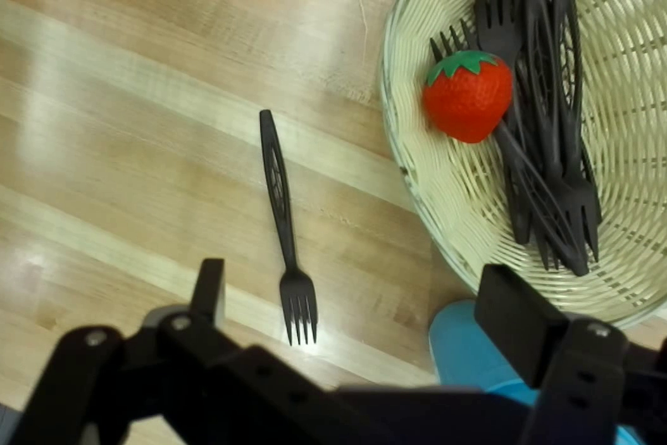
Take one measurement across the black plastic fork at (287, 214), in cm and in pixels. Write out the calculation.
Actual span ≈ 15.0 cm
Endpoints: (275, 125), (302, 327)
Span in the image = √((302 - 275)² + (327 - 125)²) = 204 px
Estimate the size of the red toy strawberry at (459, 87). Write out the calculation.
Actual span ≈ 4.6 cm
Endpoints: (431, 69), (502, 115)
Span in the image = √((502 - 431)² + (115 - 69)²) = 85 px
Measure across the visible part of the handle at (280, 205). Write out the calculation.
Actual span ≈ 11.2 cm
Endpoints: (265, 110), (290, 268)
Span in the image = √((290 - 265)² + (268 - 110)²) = 160 px
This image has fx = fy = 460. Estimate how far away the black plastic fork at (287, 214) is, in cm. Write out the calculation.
Distance = focal length · actual span / span in the image = 460 · 15.0 / 204 = 33.8 cm
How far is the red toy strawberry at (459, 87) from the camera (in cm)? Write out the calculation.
Distance = focal length · actual span / span in the image = 460 · 4.6 / 85 = 24.9 cm
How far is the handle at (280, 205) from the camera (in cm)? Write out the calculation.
Distance = focal length · actual span / span in the image = 460 · 11.2 / 160 = 32.2 cm
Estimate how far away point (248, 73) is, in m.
0.312
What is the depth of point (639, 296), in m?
0.266
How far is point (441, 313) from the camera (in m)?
0.328
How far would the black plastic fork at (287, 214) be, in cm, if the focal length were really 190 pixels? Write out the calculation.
Distance = focal length · actual span / span in the image = 190 · 15.0 / 204 = 14.0 cm
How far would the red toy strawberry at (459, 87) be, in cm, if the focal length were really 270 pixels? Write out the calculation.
Distance = focal length · actual span / span in the image = 270 · 4.6 / 85 = 14.6 cm
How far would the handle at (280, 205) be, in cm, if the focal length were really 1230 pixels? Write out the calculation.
Distance = focal length · actual span / span in the image = 1230 · 11.2 / 160 = 86.1 cm
